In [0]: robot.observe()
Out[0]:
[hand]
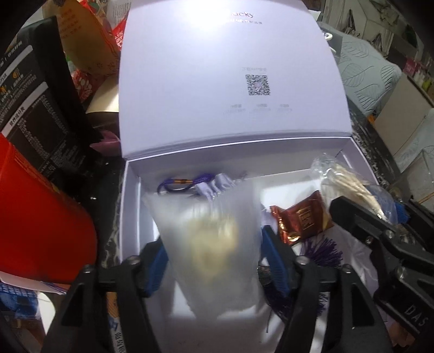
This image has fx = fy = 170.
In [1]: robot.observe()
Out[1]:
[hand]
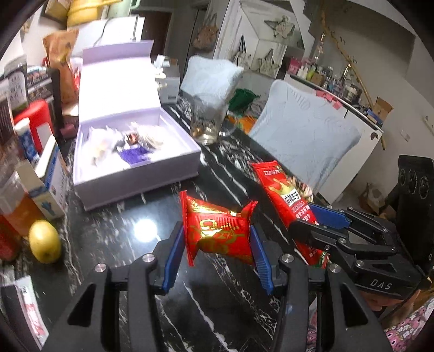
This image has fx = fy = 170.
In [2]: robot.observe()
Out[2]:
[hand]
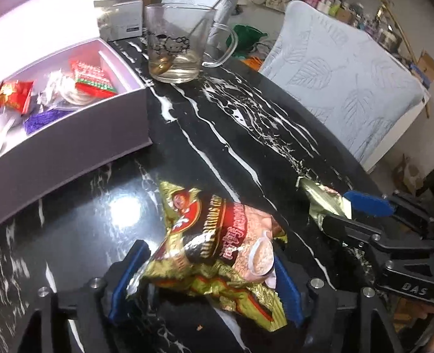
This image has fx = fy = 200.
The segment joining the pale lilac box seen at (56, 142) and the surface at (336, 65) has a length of 0.59 m.
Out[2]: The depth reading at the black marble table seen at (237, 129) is 0.20 m.
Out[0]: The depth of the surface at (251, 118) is 0.12 m.
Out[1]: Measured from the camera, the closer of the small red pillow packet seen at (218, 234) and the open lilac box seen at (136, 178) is the small red pillow packet.
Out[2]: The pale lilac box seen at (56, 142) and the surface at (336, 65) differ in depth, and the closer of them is the pale lilac box seen at (56, 142).
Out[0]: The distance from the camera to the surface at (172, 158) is 0.12 m.
